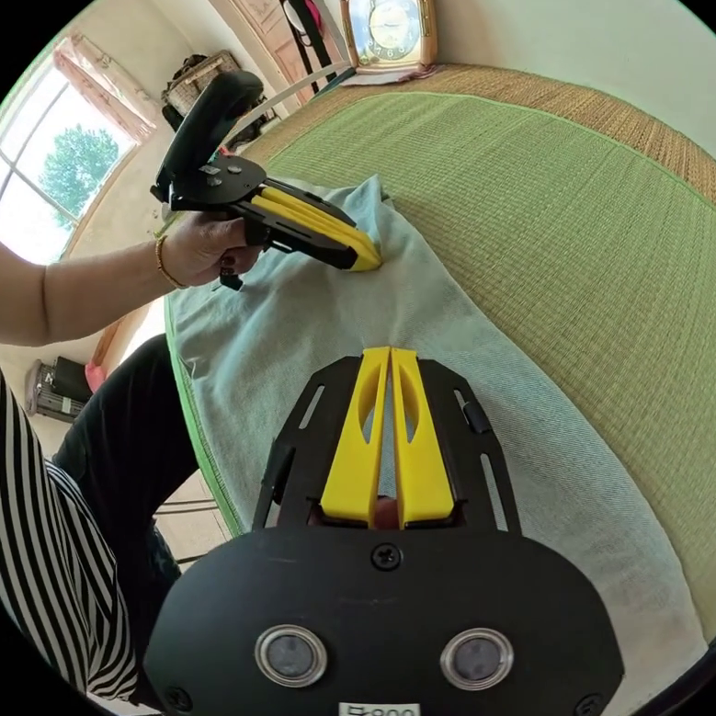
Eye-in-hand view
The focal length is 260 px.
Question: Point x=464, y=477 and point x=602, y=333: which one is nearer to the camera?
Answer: Point x=464, y=477 is nearer.

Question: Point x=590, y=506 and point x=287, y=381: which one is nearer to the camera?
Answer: Point x=590, y=506 is nearer.

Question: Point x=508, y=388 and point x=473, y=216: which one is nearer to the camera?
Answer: Point x=508, y=388 is nearer.

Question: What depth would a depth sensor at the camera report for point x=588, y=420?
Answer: 13 cm from the camera.

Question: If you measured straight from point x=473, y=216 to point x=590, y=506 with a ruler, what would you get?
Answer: Close to 27 cm.

